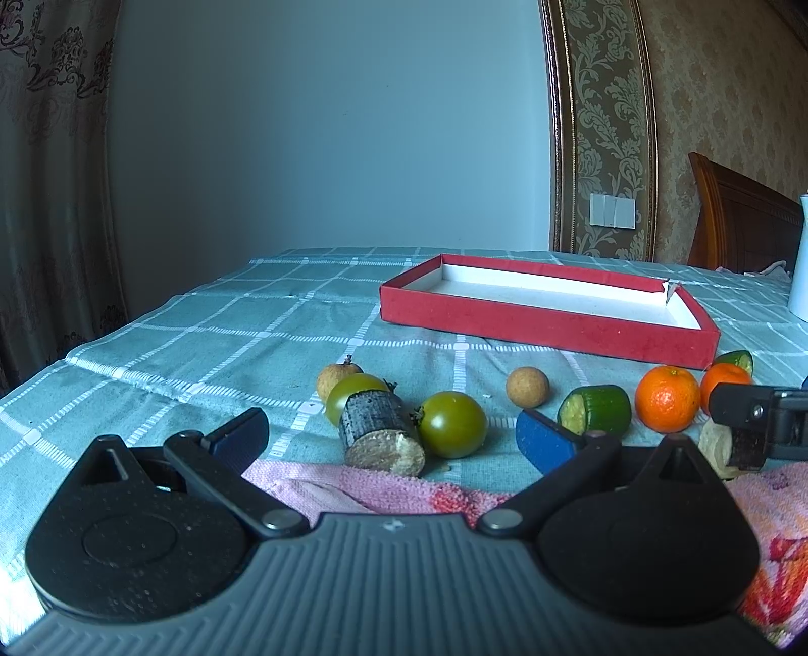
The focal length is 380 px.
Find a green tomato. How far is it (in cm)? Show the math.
Pixel: (453, 427)
Edges: (441, 391), (463, 457)
Apparent span = √((463 - 441)² + (457 - 391)²) = 70 px
Physical span ≈ 3.4 cm
Distance from the camera = focal length · physical span / apparent span = 380 · 3.4 / 70 = 18.5 cm
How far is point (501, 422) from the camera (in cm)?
20.7
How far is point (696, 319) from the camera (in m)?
0.287
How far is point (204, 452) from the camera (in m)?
0.083
